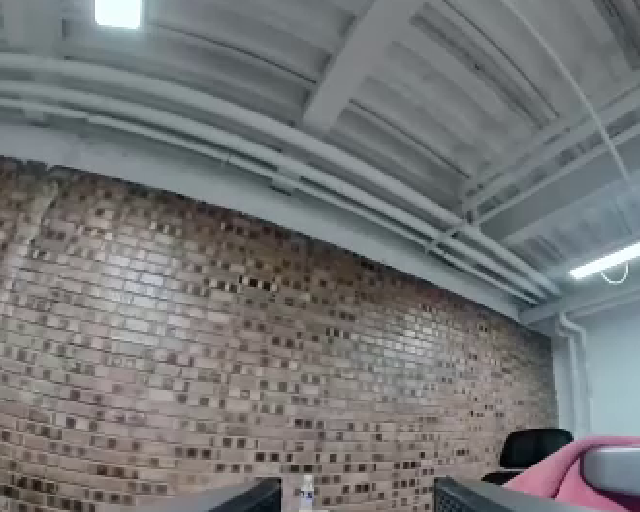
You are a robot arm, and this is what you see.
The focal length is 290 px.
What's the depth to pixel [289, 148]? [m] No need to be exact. 1.75 m
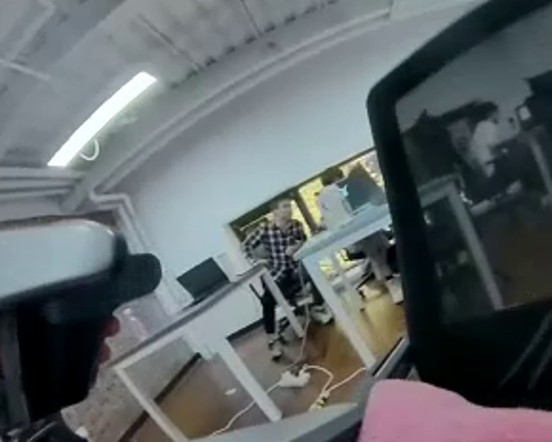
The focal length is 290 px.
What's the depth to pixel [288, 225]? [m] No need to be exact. 2.83 m
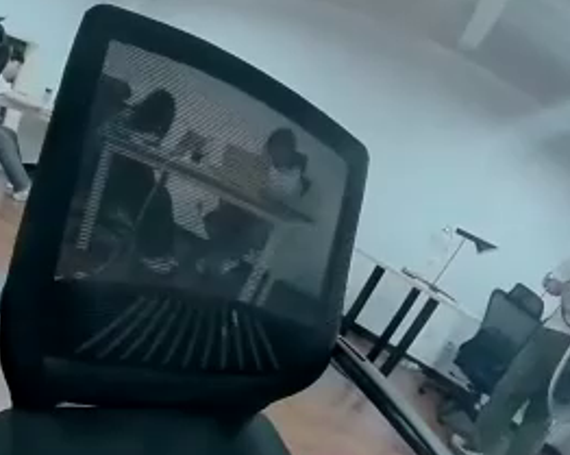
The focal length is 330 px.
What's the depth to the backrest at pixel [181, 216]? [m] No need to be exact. 0.39 m
